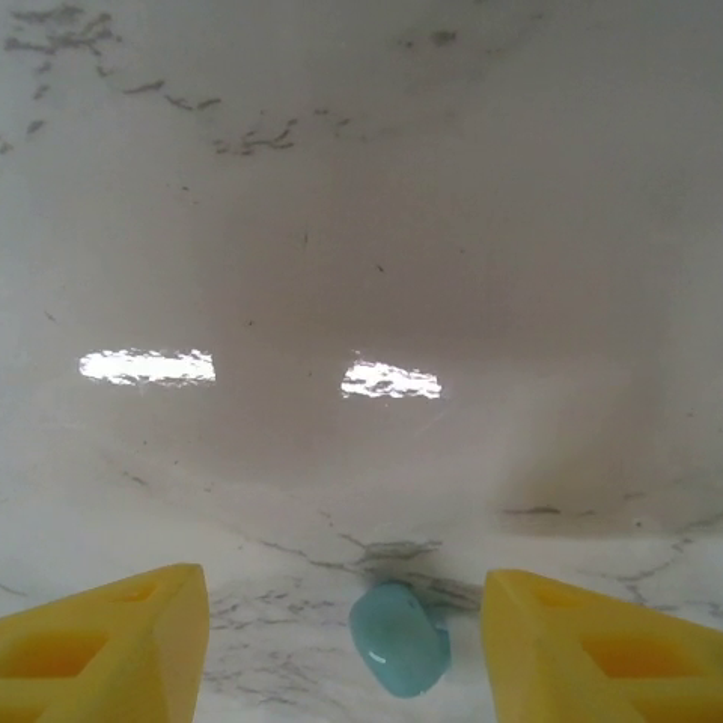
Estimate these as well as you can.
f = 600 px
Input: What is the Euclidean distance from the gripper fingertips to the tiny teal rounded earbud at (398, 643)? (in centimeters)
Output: 2.1 centimeters
